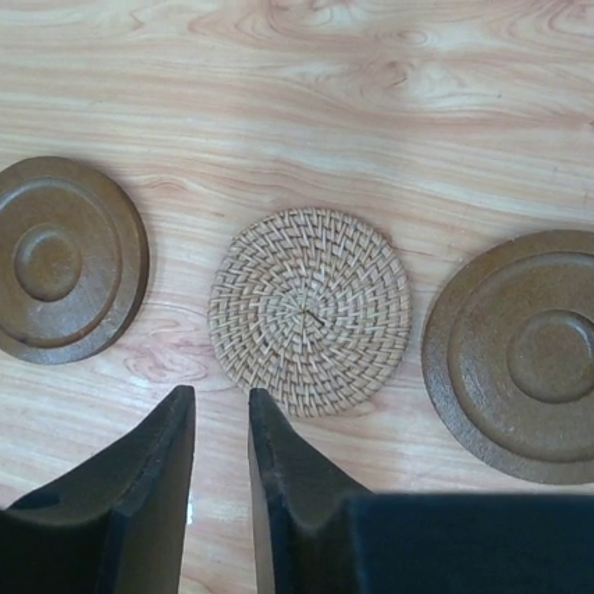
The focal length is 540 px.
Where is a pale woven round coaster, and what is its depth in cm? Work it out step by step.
Location: (310, 295)
Edge pixels: (223, 263), (401, 356)
Size in pixels = sqrt((401 - 223)^2 + (356 - 263)^2) = 201 px
True size: about 9.6 cm
Depth = focal length * true size / size in pixels = 540 * 9.6 / 201 = 25.8 cm
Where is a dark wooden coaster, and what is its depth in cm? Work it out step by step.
Location: (558, 351)
Edge pixels: (557, 231), (557, 483)
Size in pixels = 483 - 231 = 252 px
True size: about 10.8 cm
Depth = focal length * true size / size in pixels = 540 * 10.8 / 252 = 23.1 cm
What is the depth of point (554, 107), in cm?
23.4
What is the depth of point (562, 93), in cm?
23.3
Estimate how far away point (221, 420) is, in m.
0.277
